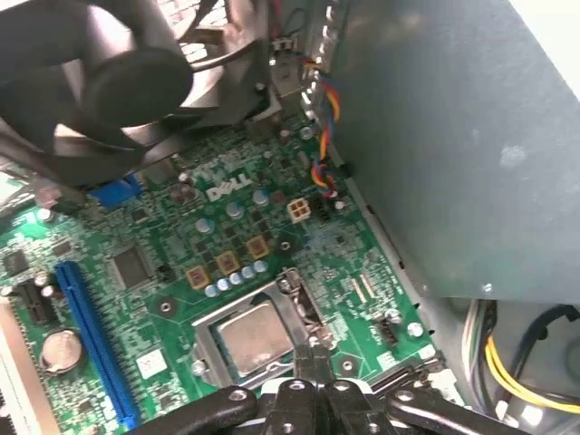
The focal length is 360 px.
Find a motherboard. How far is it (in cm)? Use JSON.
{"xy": [168, 296], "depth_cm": 20.0}
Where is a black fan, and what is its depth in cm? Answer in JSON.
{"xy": [103, 95], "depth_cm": 10.8}
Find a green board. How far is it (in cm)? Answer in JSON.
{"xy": [337, 251], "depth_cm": 20.9}
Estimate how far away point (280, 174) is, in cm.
21.5
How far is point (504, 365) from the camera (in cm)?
21.1
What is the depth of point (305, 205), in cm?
20.0
